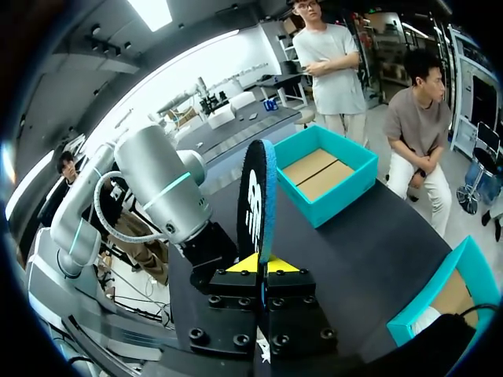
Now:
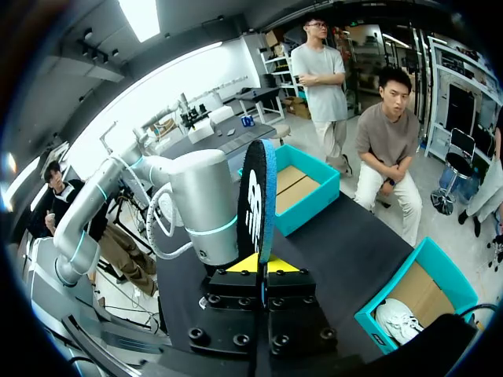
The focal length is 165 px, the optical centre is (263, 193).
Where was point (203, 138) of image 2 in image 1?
[223, 123]
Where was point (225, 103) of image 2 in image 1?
[246, 90]
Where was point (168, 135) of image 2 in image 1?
[188, 123]
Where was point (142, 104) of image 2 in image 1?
[160, 94]
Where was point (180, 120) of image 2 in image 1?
[200, 108]
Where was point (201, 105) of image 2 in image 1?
[221, 92]
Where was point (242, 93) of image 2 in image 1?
[263, 80]
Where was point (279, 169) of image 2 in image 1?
[305, 153]
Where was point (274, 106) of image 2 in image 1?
[297, 93]
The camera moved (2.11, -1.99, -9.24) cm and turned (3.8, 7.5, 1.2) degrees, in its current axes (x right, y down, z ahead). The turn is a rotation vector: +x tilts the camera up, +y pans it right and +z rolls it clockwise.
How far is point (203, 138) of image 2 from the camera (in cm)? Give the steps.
Same point in image 1: (223, 123)
Lens distortion: too large to triangulate
Depth by eye ≈ 183.5 cm
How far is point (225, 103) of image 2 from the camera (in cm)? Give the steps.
Same point in image 1: (246, 90)
Lens distortion: too large to triangulate
Depth by eye ≈ 394.4 cm
